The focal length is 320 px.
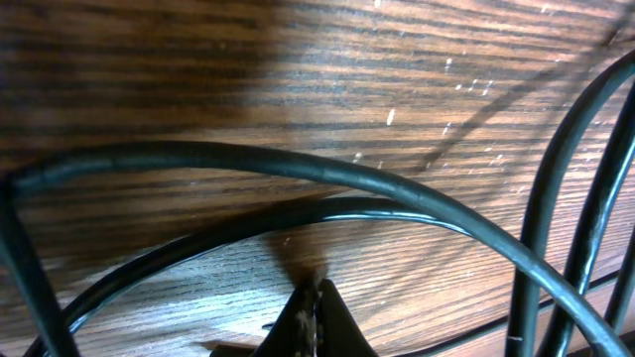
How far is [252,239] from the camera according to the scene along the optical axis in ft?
0.25

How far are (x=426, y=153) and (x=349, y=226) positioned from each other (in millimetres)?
27

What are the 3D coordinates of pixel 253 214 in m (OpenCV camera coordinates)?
(-0.014, 0.008, 0.071)

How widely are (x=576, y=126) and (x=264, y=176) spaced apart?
0.07 metres

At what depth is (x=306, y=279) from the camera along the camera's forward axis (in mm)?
94

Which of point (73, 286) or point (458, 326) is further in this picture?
point (458, 326)

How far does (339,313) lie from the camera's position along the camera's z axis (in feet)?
0.23

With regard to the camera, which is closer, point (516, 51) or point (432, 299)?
point (516, 51)

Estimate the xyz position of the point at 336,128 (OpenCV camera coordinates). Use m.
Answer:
(0.004, -0.010, 0.063)

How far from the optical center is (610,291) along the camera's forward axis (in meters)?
0.20

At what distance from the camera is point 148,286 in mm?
76

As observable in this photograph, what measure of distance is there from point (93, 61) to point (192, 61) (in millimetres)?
13

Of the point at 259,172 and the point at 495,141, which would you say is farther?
the point at 495,141

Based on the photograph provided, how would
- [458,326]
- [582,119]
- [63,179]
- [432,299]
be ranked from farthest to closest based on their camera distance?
[458,326], [432,299], [582,119], [63,179]

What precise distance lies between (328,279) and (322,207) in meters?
0.03

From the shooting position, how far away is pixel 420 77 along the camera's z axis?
0.06m

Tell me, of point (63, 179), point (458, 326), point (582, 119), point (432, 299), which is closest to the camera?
point (63, 179)

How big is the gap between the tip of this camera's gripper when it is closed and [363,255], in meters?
0.02

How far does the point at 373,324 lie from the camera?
131 millimetres

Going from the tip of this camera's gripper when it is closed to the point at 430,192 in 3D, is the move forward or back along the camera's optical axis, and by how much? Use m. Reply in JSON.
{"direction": "back", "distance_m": 0.027}

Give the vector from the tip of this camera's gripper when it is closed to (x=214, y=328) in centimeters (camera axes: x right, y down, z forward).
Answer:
(-3.0, 1.2, 0.2)

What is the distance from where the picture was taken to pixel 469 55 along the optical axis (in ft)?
0.20

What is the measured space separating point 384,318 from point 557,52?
0.11m

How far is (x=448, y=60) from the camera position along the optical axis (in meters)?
0.06

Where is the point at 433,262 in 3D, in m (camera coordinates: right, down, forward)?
(0.040, 0.029, 0.112)

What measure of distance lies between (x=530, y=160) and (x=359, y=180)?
0.06 metres

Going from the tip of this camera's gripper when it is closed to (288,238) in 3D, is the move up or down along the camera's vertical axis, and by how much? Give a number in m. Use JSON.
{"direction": "up", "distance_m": 0.019}
